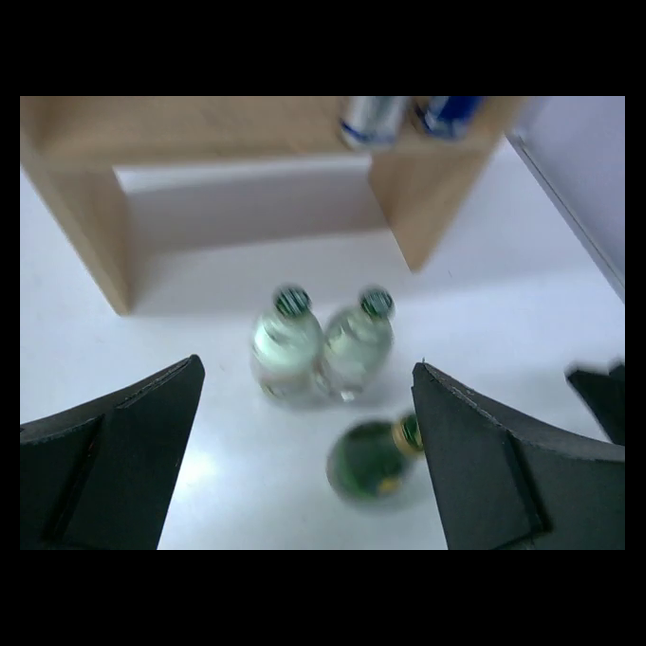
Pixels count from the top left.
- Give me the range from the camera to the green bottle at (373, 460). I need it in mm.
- 279 mm
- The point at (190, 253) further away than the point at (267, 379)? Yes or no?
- Yes
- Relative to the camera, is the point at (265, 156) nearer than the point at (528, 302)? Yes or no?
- Yes
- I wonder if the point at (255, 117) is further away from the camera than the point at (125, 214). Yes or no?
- No
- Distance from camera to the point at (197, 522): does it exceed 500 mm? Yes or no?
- No
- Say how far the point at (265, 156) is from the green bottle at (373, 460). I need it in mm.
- 252 mm
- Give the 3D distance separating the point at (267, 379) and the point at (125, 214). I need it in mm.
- 329 mm
